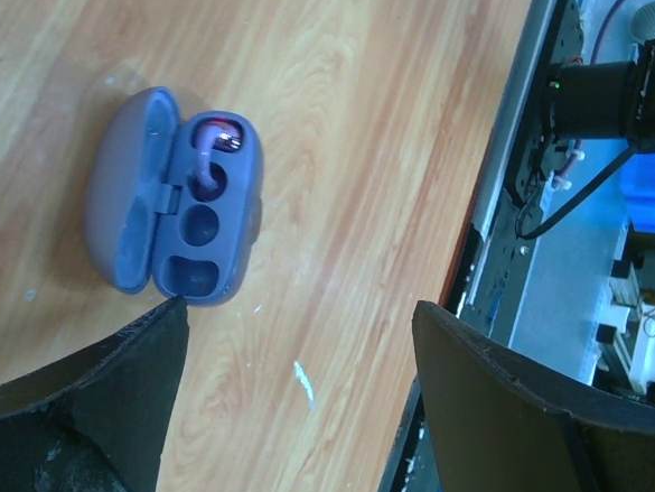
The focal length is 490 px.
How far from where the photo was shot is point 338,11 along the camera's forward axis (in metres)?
0.224

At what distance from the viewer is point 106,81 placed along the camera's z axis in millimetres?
147

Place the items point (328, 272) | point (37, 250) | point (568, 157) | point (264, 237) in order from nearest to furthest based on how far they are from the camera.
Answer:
1. point (37, 250)
2. point (264, 237)
3. point (328, 272)
4. point (568, 157)

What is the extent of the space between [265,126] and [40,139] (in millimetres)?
88

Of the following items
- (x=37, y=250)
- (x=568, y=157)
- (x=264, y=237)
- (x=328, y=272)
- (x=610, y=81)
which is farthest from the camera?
(x=568, y=157)

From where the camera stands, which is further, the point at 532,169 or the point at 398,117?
the point at 532,169

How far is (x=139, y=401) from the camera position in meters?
0.102

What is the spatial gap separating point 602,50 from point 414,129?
41.3 cm

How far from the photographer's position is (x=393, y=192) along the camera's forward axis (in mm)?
280

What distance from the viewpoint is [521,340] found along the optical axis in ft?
1.586

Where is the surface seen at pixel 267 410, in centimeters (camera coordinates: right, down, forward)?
(-2.8, 7.6, 22.2)

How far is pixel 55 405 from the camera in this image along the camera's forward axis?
6.8 cm

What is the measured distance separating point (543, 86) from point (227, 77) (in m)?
0.333

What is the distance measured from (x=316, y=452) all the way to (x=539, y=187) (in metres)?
0.313

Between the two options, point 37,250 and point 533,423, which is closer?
point 533,423

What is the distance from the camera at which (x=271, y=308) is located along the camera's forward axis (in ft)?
0.708

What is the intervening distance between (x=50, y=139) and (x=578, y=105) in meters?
0.404

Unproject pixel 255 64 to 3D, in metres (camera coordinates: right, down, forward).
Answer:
(-0.029, -0.072, 0.191)

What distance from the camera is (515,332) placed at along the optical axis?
46.7 cm

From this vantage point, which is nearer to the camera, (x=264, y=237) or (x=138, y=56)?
(x=138, y=56)

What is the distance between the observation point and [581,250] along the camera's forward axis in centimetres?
63.0

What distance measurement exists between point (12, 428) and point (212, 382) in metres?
0.143

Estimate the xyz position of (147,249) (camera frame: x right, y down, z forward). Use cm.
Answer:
(-5.4, 0.1, 14.1)
